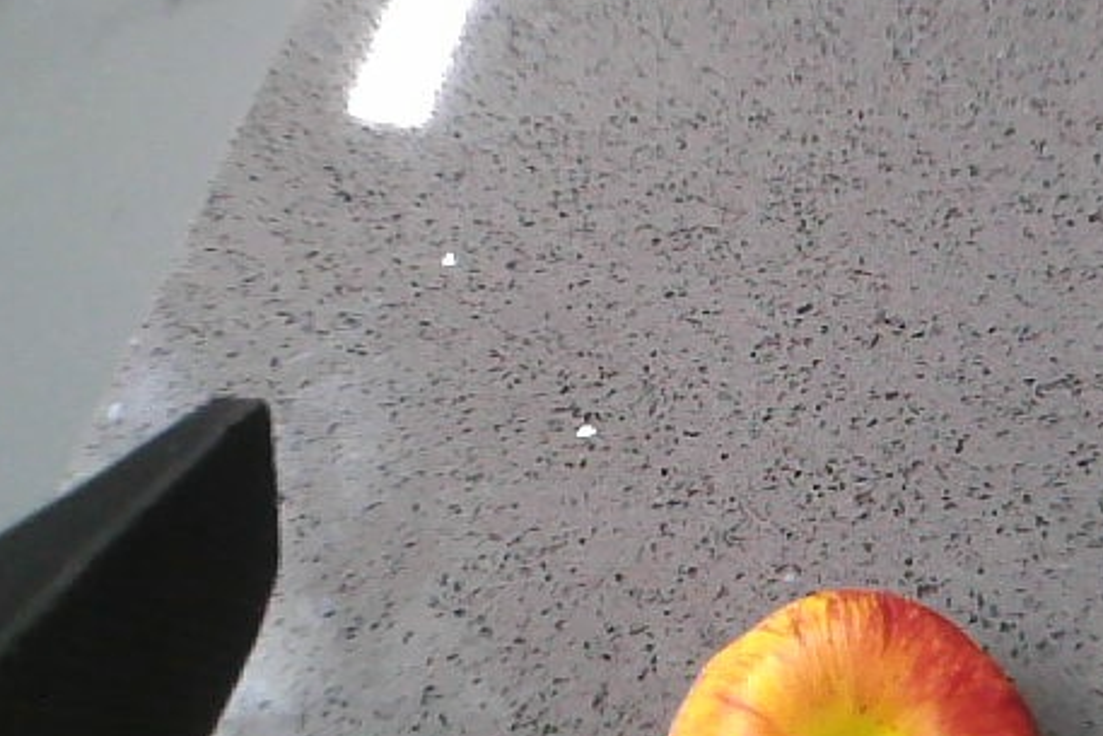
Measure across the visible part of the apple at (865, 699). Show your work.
Physical span ≈ 6.3 cm
Opposite edges: (684, 699), (1022, 699)
Apparent span = 1022 - 684 = 338 px
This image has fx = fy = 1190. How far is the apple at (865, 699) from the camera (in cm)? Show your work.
Distance = focal length * physical span / apparent span = 1190 * 6.3 / 338 = 22.2 cm
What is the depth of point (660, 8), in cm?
39.7
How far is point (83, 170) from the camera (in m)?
1.442
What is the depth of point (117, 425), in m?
0.331
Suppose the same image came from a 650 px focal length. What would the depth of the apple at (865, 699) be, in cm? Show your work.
Distance = focal length * physical span / apparent span = 650 * 6.3 / 338 = 12.1 cm
